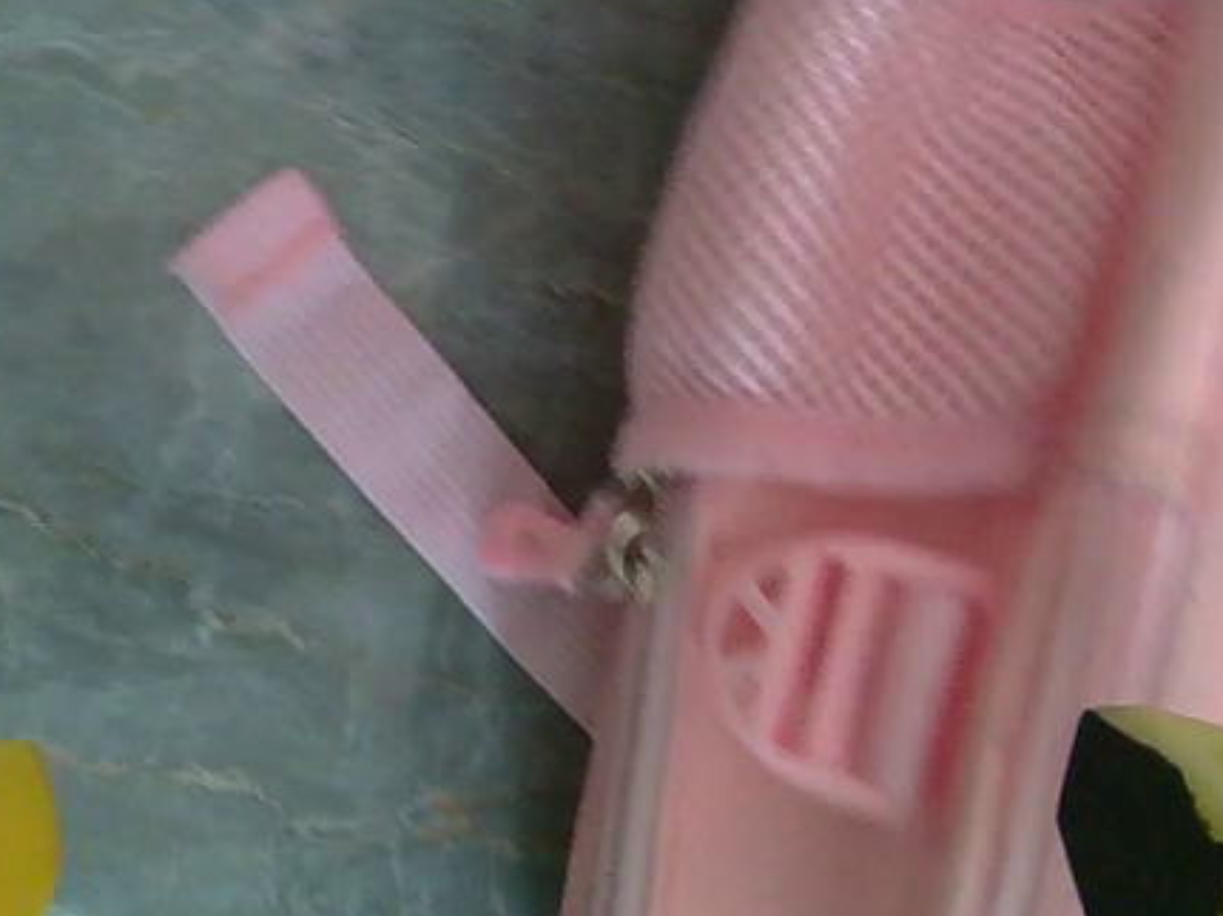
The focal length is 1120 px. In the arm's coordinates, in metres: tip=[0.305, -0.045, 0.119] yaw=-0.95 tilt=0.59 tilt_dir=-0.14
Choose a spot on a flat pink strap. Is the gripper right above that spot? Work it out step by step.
Flat pink strap: pixel (356, 382)
Going straight down, the gripper lands at: (298, 538)
Error right in the image ≈ 0.011 m
Error up in the image ≈ 0.026 m
Image right, in the arm's axes = (cos(yaw), sin(yaw)) = (cos(-0.95), sin(-0.95)) = (0.582, -0.813)
Image up, in the arm's axes = (-sin(yaw), cos(yaw)) = (0.813, 0.582)
Move = error right * image right + error up * image up = 0.011 * (0.582, -0.813) + 0.026 * (0.813, 0.582) = (0.028, 0.006) m
Goal = tip + move = (0.305, -0.045) + (0.028, 0.006) = (0.333, -0.039) m
Distance to move = sqrt(0.028^2 + 0.006^2) = 0.029 m
Lined up (within 0.02 m)? 0.029 >= 0.02, so no
